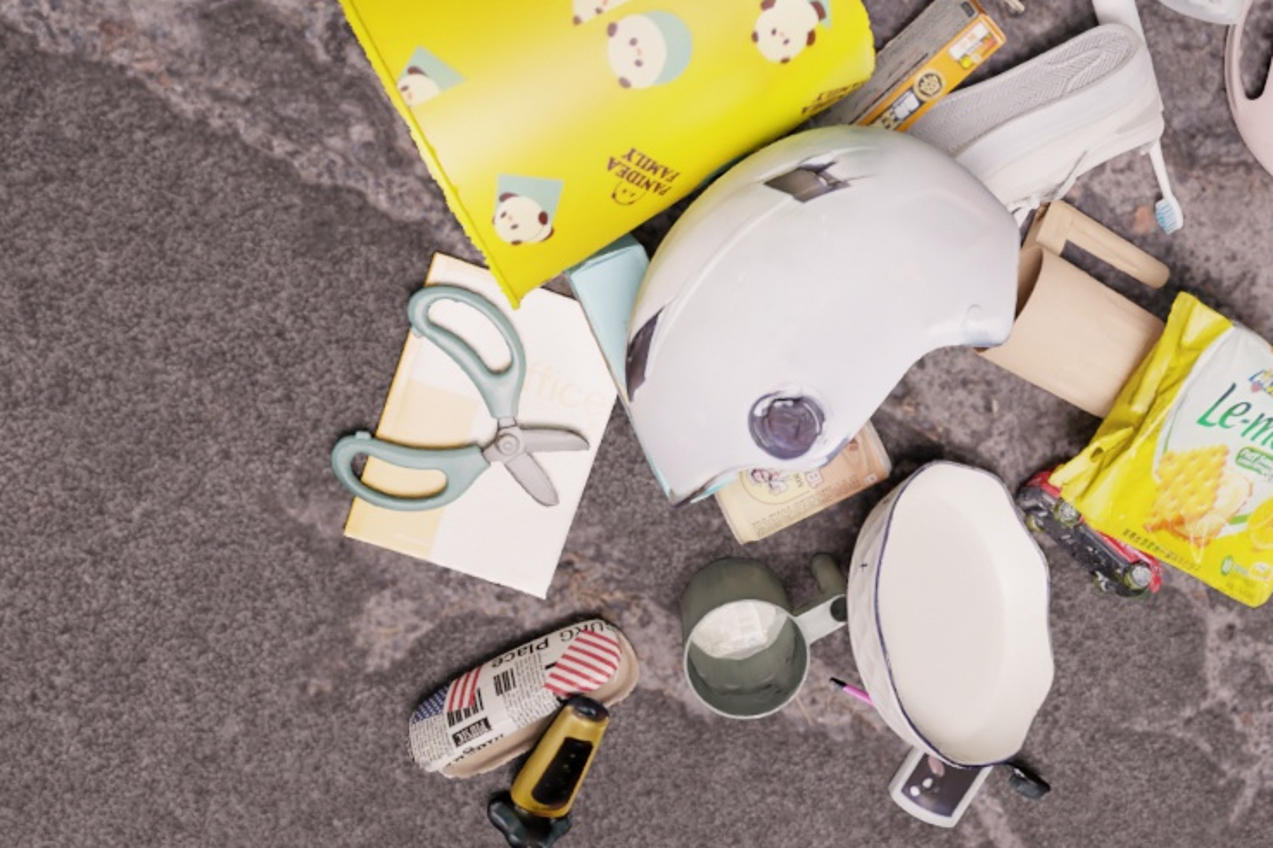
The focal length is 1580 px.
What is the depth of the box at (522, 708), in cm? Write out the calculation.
Opposite edges: (412, 757), (628, 640)
Actual size: about 16.8 cm
Apparent size = sqrt((628 - 412)^2 + (757 - 640)^2) = 246 px
Distance from the camera = focal length * actual size / apparent size = 1580 * 16.8 / 246 = 107.9 cm
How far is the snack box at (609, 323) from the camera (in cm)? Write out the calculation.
Opposite edges: (600, 251), (701, 498)
Actual size: about 17.4 cm
Apparent size = sqrt((701 - 600)^2 + (498 - 251)^2) = 267 px
Distance from the camera = focal length * actual size / apparent size = 1580 * 17.4 / 267 = 103.0 cm
